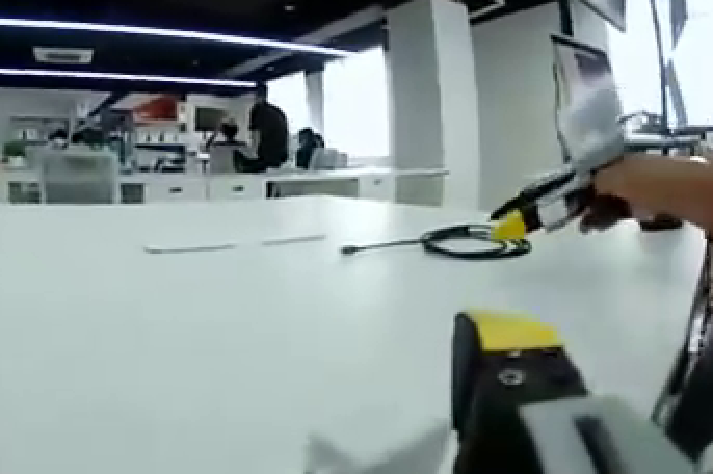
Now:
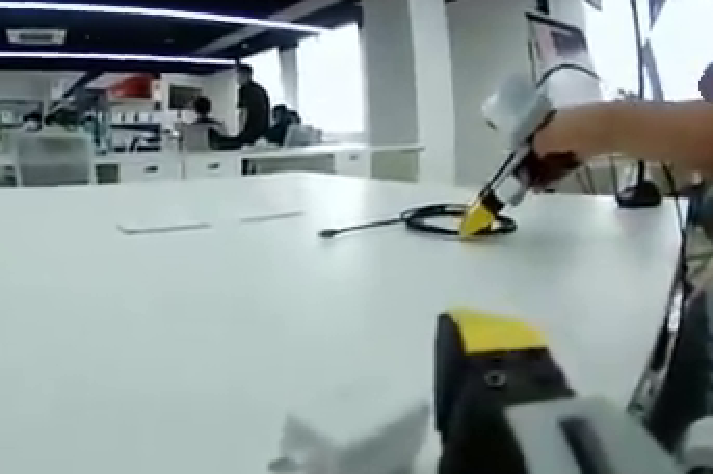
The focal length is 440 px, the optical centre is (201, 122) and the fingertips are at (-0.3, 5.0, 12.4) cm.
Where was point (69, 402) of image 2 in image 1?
[81, 414]
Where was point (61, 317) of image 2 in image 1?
[79, 331]
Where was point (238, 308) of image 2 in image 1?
[259, 329]
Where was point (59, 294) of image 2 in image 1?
[78, 309]
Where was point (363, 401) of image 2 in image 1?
[384, 421]
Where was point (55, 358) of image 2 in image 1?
[69, 371]
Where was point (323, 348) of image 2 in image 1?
[344, 369]
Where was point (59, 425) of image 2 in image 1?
[69, 436]
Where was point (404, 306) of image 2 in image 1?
[425, 328]
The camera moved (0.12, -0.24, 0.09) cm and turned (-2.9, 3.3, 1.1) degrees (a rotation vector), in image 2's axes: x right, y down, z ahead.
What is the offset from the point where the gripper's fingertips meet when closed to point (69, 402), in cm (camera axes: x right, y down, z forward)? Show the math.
Same point in image 1: (81, 414)
Lens distortion: too large to triangulate
Estimated depth ~ 18.2 cm
Right of the camera ~ -6.7 cm
Down from the camera ~ 14.2 cm
From the fingertips = (right, down, depth) - fingertips = (-6.7, 14.2, 18.2) - (-0.3, 5.0, 12.4) = (-6.4, 9.2, 5.8) cm
If I closed now, would that point be between the fingertips? no
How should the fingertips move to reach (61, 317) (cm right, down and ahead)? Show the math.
Same point in image 1: (79, 331)
Lens distortion: too large to triangulate
Estimated depth ~ 29.4 cm
Right of the camera ~ -10.5 cm
Down from the camera ~ 14.6 cm
From the fingertips = (right, down, depth) - fingertips = (-10.5, 14.6, 29.4) - (-0.3, 5.0, 12.4) = (-10.2, 9.6, 17.0) cm
If I closed now, would that point be between the fingertips? no
